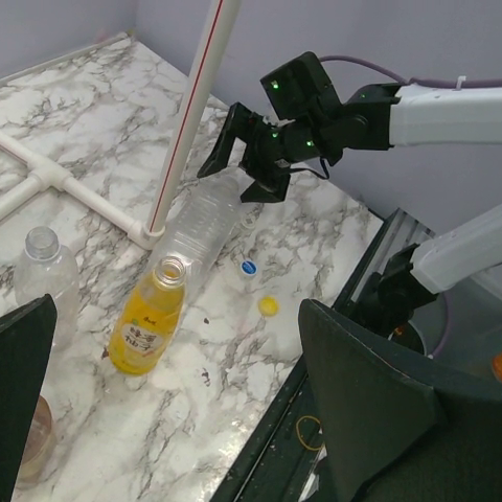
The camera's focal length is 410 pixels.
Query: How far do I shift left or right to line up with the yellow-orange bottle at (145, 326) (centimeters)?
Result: 4.3 centimeters left.
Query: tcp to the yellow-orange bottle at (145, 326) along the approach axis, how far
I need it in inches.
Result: Approx. 5.1 inches.
